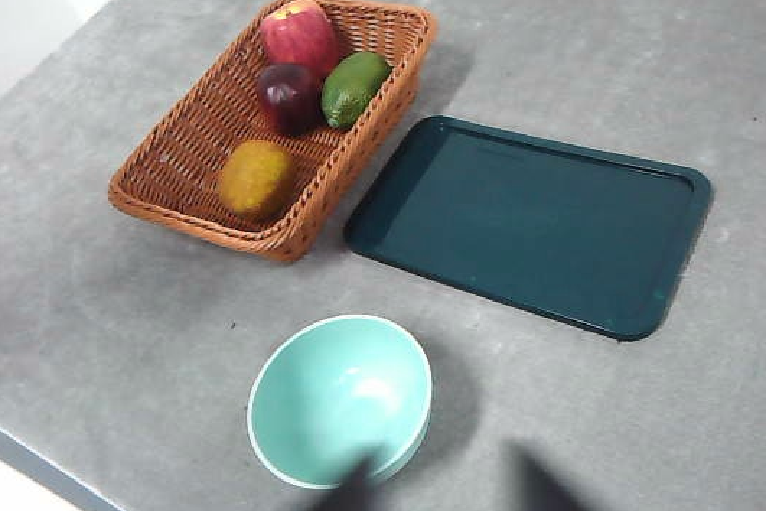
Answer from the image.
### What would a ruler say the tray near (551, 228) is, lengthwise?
roughly 26.6 cm

